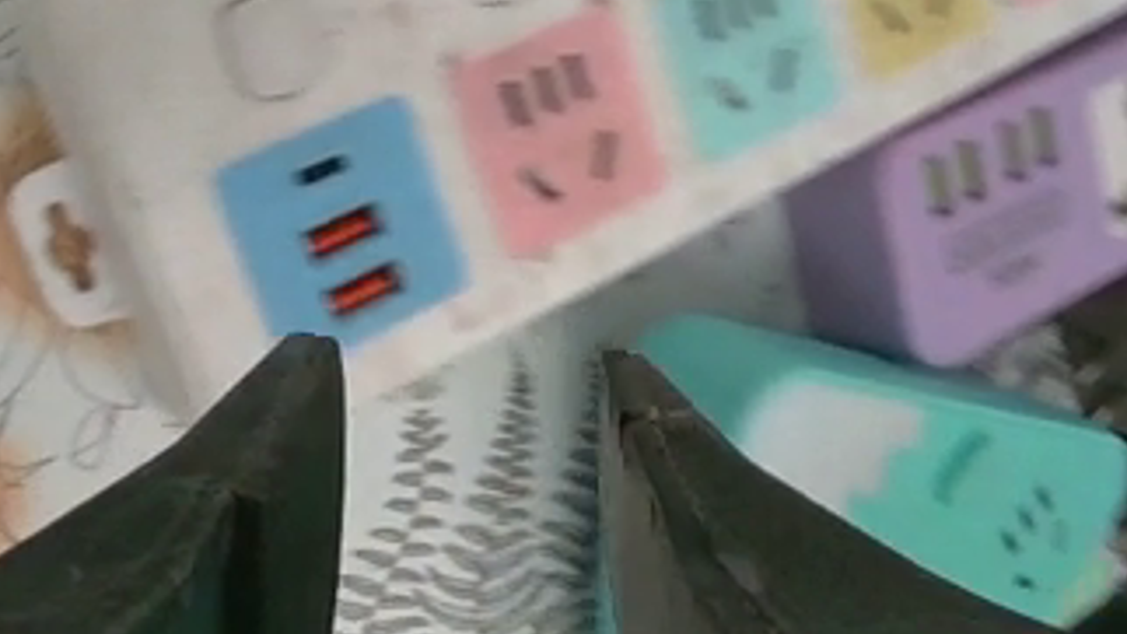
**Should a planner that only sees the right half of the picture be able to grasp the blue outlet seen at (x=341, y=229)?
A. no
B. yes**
A

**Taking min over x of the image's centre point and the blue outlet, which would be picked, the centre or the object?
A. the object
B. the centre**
A

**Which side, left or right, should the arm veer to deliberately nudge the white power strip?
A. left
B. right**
A

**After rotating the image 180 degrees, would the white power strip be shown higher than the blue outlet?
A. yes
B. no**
B

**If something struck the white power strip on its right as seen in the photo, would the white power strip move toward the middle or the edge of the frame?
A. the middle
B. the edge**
B

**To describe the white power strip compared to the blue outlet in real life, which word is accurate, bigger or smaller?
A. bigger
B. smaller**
A

